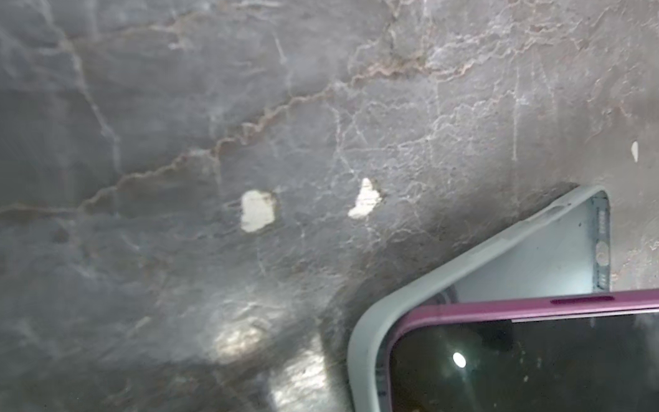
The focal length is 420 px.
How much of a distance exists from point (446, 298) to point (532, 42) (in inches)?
3.85

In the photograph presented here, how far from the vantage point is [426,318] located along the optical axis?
4.17 inches

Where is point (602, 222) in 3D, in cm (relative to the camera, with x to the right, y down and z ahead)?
(14.1, 0.8, 18.9)

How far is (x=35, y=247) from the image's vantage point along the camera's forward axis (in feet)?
0.275

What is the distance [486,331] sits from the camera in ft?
0.337

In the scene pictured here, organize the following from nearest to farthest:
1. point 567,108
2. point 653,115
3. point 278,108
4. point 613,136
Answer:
1. point 278,108
2. point 567,108
3. point 613,136
4. point 653,115

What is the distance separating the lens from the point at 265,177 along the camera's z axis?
0.102 m

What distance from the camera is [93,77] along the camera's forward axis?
0.085 meters

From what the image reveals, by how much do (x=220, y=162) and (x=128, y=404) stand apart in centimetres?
4.8

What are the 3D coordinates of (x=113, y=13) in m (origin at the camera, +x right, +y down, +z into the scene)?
(-0.036, -0.032, 0.086)

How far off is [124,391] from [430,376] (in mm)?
67

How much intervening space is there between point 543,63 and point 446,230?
0.261 ft

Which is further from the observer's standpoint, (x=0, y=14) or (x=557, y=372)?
(x=557, y=372)

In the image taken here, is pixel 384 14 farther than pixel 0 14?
Yes

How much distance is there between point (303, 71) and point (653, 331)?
0.111 meters

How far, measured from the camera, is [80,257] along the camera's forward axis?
87mm

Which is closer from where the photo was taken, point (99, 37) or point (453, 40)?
point (99, 37)

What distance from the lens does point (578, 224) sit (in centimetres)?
17.7

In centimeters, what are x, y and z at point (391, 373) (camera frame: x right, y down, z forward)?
(1.7, 4.1, 10.8)

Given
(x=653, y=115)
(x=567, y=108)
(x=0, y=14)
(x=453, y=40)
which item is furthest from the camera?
(x=653, y=115)

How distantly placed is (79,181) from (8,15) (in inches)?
0.99

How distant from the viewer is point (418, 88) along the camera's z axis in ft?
0.401

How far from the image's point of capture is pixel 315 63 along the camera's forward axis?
0.346 ft
